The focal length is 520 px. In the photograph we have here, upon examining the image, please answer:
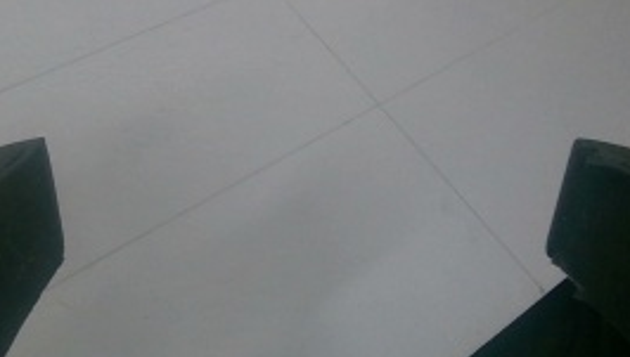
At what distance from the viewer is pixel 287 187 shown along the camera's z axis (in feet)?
0.712

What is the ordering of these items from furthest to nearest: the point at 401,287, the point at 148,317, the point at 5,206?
the point at 401,287
the point at 148,317
the point at 5,206

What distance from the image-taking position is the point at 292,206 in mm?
213

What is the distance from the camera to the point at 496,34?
281 mm

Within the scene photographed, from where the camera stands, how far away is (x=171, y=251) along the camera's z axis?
0.639 ft

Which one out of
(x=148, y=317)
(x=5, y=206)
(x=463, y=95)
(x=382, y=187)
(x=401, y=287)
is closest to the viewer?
(x=5, y=206)

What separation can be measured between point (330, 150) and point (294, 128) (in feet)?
0.061

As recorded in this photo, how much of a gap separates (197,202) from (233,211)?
1.5cm

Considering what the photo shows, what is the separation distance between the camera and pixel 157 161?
0.212 m

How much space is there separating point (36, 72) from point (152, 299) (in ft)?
0.393

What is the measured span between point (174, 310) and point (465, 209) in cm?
12.9

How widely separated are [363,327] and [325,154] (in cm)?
7.6

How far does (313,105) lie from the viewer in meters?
0.240

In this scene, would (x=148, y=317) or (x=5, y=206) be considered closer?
(x=5, y=206)

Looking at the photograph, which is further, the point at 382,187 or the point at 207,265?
the point at 382,187

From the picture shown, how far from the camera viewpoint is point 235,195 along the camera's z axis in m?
0.211

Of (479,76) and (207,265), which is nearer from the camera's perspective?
(207,265)

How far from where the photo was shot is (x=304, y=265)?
0.661 ft

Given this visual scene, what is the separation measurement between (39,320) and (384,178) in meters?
0.148

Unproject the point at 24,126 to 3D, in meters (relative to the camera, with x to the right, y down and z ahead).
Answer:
(-0.123, -0.022, 0.210)

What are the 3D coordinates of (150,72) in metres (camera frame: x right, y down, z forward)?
(-0.076, -0.049, 0.234)

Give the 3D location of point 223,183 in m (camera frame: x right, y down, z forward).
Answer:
(-0.038, 0.002, 0.213)

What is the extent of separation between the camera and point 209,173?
0.701 ft
